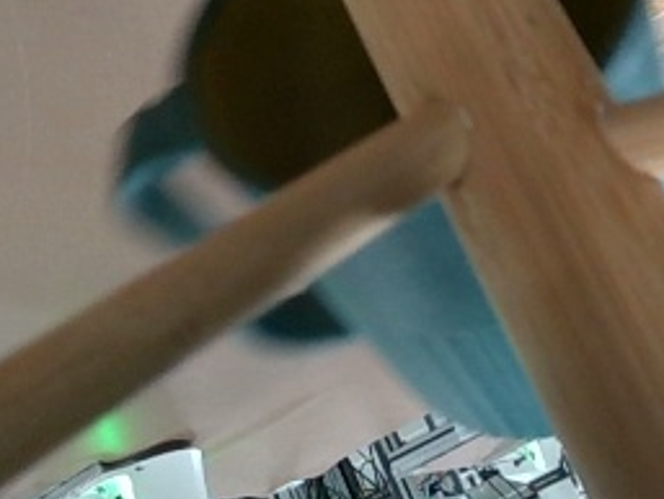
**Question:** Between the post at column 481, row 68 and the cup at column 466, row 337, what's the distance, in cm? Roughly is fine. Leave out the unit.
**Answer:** 5

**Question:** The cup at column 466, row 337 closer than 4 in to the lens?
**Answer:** No

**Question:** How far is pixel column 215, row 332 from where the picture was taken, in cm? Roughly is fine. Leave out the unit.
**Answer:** 10

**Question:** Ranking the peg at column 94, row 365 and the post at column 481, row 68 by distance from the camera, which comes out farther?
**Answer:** post

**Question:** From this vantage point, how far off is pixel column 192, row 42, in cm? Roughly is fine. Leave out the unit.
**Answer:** 17

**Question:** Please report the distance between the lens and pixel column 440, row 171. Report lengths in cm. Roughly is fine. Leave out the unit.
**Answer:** 11

